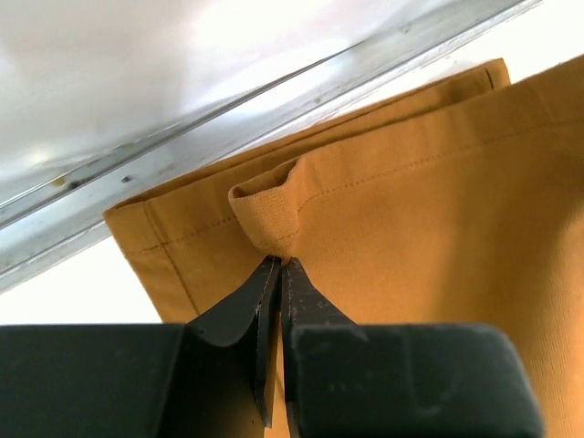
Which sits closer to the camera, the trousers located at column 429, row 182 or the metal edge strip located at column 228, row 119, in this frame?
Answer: the trousers
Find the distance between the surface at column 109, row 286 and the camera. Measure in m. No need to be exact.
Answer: 0.15m
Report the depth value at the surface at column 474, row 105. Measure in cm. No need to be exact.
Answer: 16cm
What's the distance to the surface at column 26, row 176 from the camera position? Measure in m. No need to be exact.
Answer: 0.17m
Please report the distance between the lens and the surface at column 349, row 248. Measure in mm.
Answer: 156mm
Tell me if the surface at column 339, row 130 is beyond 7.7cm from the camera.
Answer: yes
